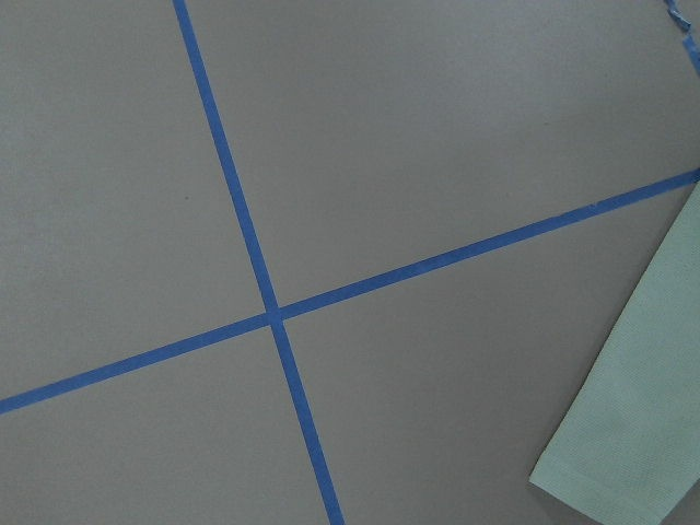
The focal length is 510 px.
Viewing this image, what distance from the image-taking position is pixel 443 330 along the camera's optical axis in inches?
15.22

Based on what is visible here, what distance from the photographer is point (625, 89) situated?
421 millimetres

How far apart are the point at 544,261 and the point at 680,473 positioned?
0.586ft

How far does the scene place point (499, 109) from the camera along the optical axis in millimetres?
418

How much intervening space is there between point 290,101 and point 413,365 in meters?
0.236

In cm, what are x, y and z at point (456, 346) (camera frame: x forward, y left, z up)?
(38.4, -8.0, -6.1)

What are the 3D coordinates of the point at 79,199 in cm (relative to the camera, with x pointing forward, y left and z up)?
(40.7, 21.7, 5.3)

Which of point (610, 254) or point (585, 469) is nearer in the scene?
point (585, 469)

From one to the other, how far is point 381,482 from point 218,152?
0.933ft

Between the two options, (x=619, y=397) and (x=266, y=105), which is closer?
(x=619, y=397)

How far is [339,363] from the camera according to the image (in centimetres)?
38.3

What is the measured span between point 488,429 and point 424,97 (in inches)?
10.48

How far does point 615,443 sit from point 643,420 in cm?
2.8

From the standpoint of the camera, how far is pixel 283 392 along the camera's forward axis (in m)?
0.379

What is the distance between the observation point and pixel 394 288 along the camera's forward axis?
1.288 feet

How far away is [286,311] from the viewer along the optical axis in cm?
39.0

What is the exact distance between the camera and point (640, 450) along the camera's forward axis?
0.369m

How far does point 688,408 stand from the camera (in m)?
0.375

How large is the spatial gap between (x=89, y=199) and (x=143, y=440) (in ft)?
0.633

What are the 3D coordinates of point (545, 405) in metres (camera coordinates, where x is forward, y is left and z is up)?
(0.377, -0.144, -0.104)
